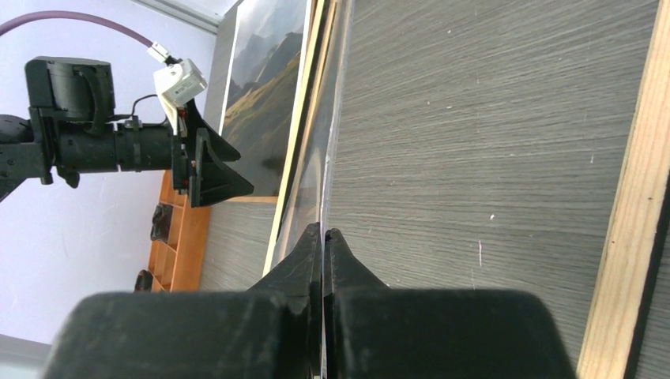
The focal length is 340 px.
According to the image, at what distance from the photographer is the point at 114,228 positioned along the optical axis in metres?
0.787

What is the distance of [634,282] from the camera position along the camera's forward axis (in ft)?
0.509

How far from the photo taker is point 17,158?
0.331 meters

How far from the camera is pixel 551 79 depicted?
0.203 m

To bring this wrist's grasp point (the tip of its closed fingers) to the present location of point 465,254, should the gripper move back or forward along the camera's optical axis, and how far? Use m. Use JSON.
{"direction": "forward", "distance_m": 0.081}

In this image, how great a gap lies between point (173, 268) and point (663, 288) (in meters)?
0.668

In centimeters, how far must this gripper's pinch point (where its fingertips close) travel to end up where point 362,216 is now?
17.2

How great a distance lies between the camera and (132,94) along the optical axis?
789mm

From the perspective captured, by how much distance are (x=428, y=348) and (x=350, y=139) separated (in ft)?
1.067

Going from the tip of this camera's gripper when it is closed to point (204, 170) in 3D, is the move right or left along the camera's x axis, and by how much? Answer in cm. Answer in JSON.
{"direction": "left", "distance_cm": 14.7}

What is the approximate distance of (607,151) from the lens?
176 millimetres

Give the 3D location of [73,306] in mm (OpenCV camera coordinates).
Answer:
(-568, 249, 744)

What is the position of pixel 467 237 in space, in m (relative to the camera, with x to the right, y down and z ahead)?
(0.093, 0.029, 0.231)

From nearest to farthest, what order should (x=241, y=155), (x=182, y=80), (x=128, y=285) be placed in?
(x=182, y=80) < (x=241, y=155) < (x=128, y=285)

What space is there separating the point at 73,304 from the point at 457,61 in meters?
0.893

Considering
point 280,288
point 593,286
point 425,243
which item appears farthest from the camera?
point 425,243

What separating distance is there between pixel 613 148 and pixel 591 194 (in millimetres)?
25

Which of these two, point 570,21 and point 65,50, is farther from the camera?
point 65,50

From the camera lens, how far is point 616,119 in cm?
17.5

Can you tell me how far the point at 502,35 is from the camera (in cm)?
23.3

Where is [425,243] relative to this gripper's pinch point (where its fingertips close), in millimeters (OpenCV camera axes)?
(74, 19, 108)

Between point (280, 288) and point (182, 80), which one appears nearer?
point (280, 288)

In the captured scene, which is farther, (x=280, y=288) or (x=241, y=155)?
(x=241, y=155)

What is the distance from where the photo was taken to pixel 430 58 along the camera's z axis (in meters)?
0.282

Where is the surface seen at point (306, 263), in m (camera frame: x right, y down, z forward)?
(-0.007, 0.020, 0.100)

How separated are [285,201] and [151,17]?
2.265ft

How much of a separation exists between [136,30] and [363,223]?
0.787 meters
